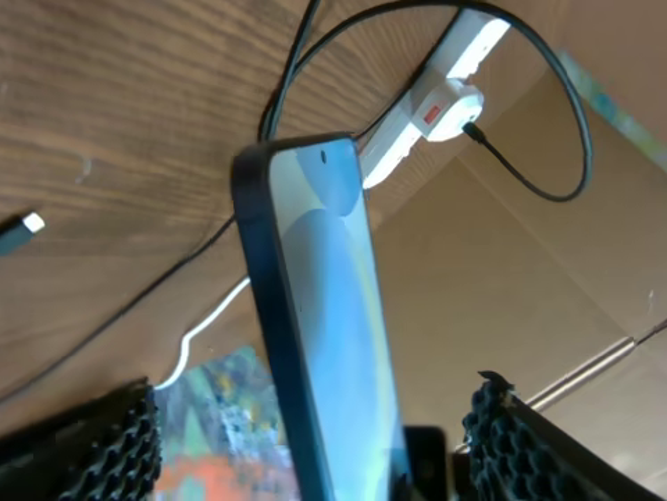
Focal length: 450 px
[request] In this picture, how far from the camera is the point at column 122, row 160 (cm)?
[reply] 23.3
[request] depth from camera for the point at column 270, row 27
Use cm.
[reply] 23.2
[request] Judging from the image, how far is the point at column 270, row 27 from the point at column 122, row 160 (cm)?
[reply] 10.5
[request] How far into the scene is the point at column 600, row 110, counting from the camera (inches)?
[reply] 31.8
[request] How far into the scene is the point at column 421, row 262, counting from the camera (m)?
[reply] 0.916
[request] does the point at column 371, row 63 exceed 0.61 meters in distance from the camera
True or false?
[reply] False.
